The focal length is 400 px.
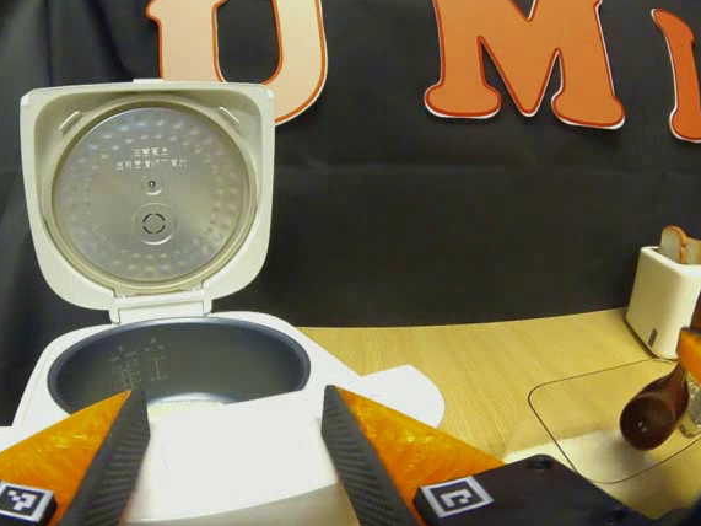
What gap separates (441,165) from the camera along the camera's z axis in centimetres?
56.3

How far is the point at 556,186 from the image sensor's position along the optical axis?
576 millimetres

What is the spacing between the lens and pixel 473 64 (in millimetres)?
490

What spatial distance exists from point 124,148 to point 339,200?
0.35 m

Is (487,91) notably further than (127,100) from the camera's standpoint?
Yes

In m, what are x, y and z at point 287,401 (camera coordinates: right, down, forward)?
(-0.027, 0.077, 0.182)

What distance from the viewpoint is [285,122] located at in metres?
0.54

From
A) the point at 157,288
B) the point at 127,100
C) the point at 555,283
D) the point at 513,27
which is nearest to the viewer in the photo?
the point at 127,100

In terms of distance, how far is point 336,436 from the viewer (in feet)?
0.44

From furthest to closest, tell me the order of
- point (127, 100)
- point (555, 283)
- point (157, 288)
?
point (555, 283)
point (157, 288)
point (127, 100)

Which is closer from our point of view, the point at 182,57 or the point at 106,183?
the point at 106,183

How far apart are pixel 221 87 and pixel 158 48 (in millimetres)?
370

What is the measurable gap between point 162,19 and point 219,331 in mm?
588

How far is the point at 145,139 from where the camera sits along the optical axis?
0.961 ft

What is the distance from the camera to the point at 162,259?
35.2 cm

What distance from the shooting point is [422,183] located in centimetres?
57.7

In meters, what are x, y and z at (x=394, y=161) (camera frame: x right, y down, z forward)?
(0.071, -0.165, 0.564)

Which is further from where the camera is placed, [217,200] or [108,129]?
[217,200]

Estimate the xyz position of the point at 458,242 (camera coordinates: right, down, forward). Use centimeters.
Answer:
(17.7, -3.3, 62.2)

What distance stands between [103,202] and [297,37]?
405 millimetres

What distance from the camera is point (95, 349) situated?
0.28 m

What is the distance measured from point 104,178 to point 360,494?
331mm

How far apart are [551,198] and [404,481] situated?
616mm
